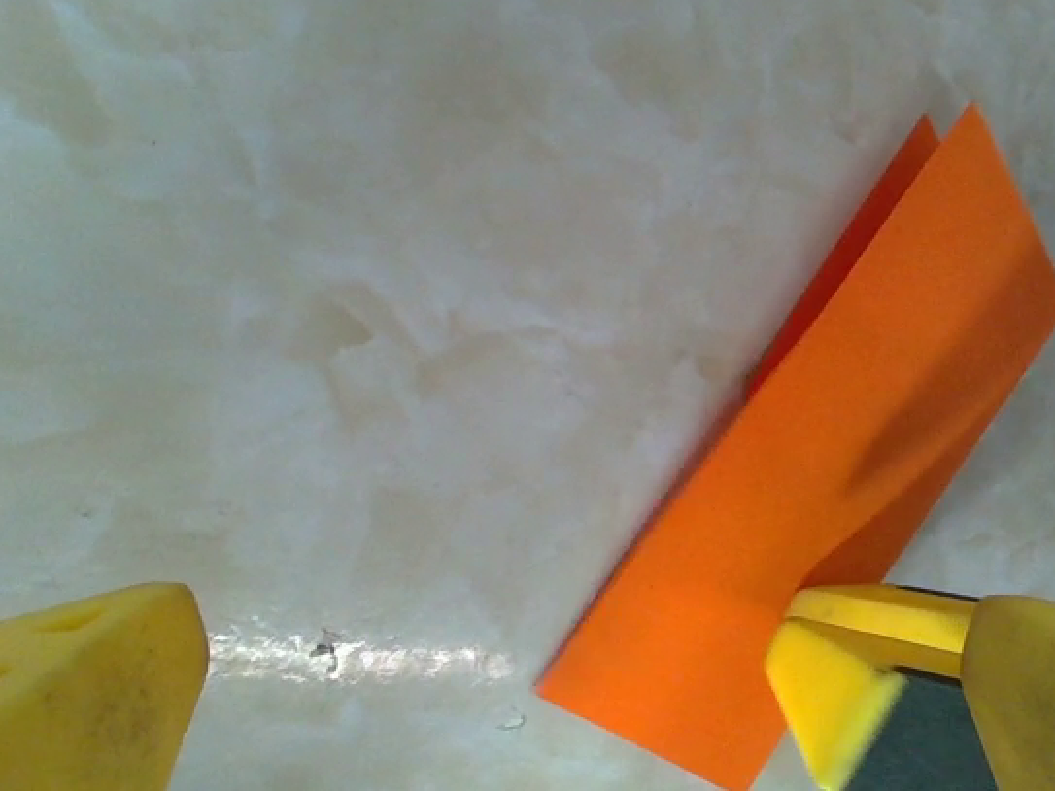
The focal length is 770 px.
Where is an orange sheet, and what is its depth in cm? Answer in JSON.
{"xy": [943, 296], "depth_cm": 24.1}
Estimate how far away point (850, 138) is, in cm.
21.2
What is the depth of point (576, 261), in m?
0.174
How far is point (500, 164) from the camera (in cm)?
16.0
